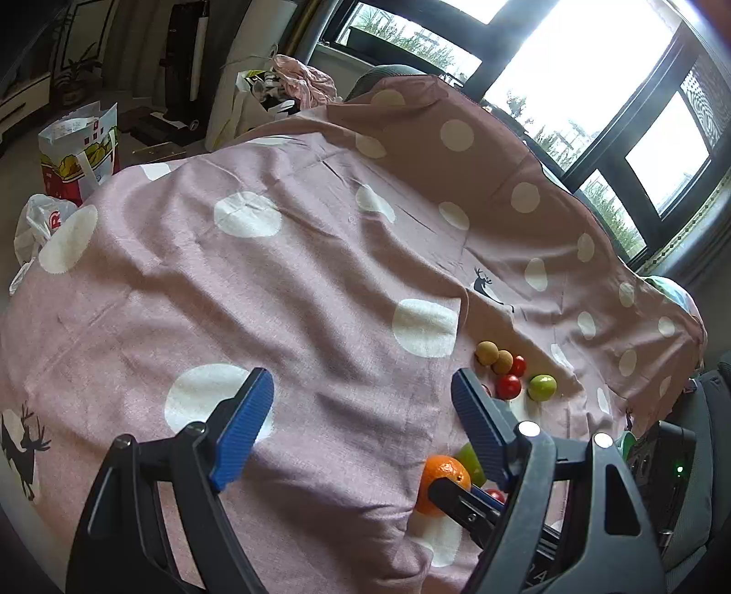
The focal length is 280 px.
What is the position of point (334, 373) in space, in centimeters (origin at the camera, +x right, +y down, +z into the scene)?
(-2.4, 5.6, 20.5)

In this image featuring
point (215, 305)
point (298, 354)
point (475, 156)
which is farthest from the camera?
point (475, 156)

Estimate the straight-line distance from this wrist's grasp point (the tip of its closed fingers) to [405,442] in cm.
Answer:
7.9

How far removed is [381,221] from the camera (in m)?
0.323

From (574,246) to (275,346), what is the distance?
0.639 m

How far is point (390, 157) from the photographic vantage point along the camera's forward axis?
18.72 inches

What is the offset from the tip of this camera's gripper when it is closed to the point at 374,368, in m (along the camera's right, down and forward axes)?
(0.007, 0.020, 0.085)

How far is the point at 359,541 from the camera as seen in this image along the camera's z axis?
11.7cm

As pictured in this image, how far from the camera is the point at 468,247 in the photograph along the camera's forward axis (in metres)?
0.436

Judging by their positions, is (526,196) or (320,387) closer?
(320,387)

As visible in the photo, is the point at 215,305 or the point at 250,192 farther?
the point at 250,192

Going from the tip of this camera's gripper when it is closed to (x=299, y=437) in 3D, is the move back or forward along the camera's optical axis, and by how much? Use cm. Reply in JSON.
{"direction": "forward", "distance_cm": 3.2}

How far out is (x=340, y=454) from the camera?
16.1 cm

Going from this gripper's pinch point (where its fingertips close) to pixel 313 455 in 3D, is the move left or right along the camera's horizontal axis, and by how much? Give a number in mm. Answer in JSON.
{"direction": "left", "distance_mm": 32}

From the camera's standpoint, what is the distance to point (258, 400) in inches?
3.96

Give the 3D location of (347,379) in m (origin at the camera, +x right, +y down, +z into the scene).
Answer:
(-0.014, 0.060, 0.204)

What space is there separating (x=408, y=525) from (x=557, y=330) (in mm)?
460

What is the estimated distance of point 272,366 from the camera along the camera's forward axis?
18.5cm

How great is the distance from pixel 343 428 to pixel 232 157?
12.81 inches

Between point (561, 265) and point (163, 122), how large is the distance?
1473 millimetres

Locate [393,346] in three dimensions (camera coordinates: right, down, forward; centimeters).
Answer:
(2.3, 4.0, 23.4)

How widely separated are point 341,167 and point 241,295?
271 mm

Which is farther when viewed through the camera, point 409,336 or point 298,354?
point 409,336

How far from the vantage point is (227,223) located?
0.227 m

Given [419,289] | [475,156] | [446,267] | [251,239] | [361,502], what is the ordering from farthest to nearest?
[475,156] → [446,267] → [419,289] → [251,239] → [361,502]

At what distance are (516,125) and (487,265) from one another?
3.370ft

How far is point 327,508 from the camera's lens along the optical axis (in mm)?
125
